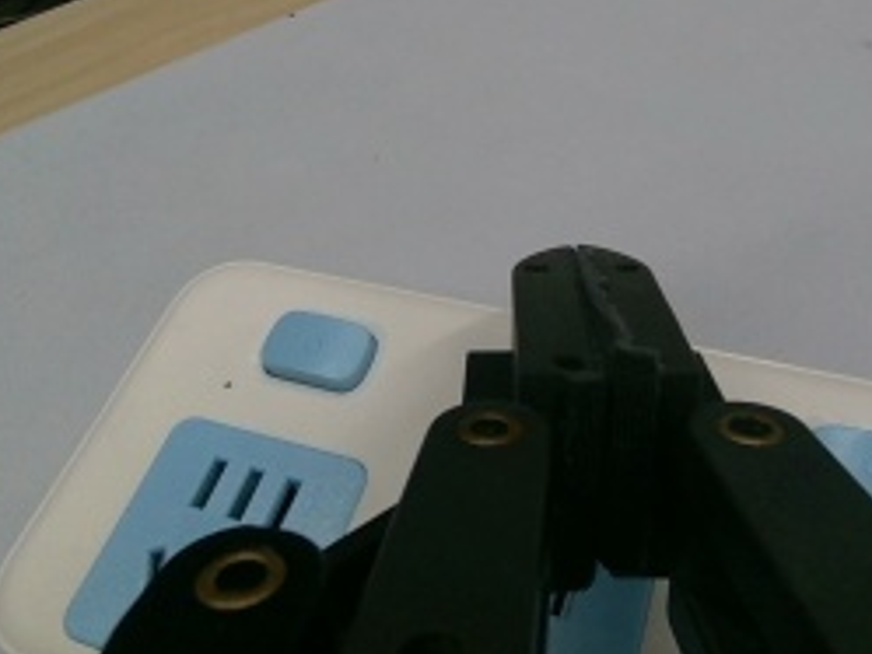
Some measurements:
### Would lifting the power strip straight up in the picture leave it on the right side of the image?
no

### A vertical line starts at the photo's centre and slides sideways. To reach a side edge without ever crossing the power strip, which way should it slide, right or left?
right

